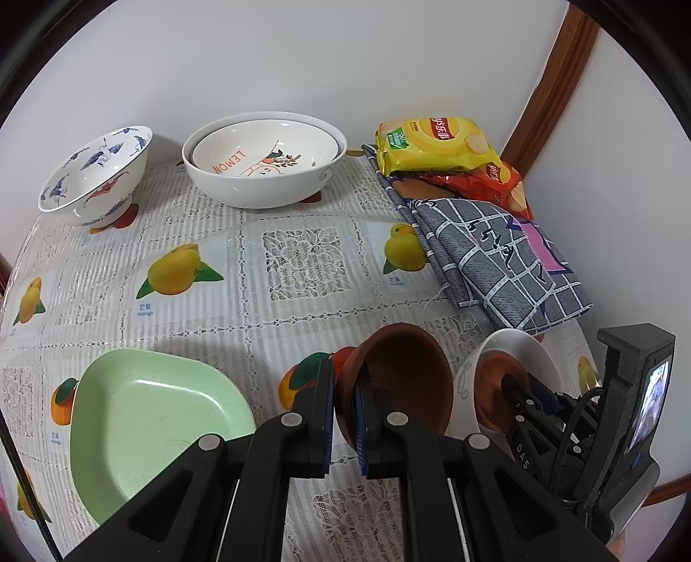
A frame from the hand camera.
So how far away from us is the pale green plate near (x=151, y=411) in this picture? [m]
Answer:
0.146 m
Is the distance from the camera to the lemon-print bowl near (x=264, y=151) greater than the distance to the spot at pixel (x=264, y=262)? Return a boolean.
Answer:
true
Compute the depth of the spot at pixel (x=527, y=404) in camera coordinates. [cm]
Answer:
15.5 cm
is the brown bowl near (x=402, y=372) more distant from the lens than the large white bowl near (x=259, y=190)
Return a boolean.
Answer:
false
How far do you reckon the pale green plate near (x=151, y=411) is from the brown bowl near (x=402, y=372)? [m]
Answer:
0.176 m
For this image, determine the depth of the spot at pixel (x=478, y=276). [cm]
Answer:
23.3 cm
